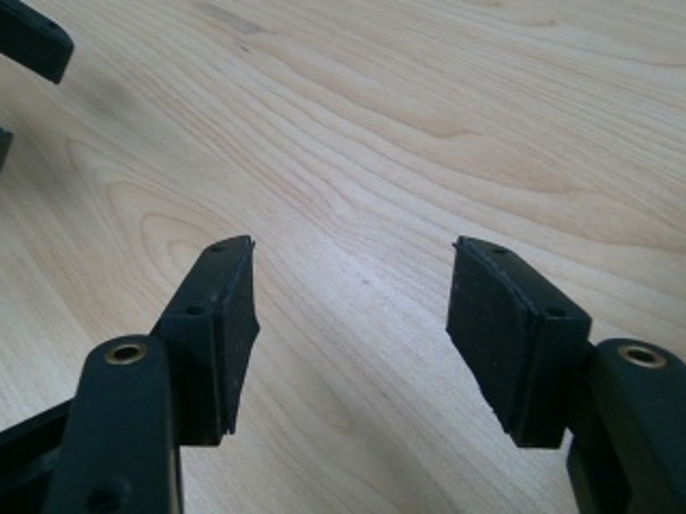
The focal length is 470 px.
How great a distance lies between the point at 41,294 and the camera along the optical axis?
0.578ft

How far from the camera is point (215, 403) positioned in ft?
0.245

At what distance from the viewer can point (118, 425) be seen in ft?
0.179

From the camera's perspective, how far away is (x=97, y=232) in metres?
0.192

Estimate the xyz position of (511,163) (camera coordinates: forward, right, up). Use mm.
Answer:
(199, 70, 39)

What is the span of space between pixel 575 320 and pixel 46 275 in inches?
7.48

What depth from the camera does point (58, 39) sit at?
18.7 cm

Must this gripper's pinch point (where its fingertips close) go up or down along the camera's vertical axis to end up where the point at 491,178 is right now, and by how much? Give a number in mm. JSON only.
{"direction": "up", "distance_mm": 39}

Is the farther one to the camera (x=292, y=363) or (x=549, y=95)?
(x=549, y=95)

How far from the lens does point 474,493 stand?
131 millimetres

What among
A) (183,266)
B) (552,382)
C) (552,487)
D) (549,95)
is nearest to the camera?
(552,382)

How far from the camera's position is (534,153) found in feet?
0.661

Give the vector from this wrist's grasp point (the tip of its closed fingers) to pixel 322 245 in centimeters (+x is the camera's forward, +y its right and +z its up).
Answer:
(6.9, -0.9, 1.1)

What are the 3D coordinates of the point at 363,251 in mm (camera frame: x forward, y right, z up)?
(179, 7, 2)

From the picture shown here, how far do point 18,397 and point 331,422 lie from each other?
0.357ft

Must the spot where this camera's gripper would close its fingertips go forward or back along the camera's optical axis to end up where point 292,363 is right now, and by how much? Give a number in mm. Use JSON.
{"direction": "forward", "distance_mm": 42}

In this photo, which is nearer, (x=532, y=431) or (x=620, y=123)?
(x=532, y=431)

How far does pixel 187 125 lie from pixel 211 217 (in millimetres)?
64

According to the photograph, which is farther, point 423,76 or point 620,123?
point 423,76

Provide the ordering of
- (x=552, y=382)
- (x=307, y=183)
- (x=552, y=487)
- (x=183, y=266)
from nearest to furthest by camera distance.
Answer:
(x=552, y=382) → (x=552, y=487) → (x=183, y=266) → (x=307, y=183)

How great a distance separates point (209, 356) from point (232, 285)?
0.049ft

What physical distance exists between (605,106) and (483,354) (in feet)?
0.576

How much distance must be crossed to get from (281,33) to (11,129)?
157 millimetres

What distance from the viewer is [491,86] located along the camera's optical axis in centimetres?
22.7

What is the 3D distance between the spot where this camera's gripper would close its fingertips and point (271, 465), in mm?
65

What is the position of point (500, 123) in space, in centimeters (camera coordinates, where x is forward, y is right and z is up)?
(21.3, 7.0, 6.0)

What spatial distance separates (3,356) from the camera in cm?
16.2
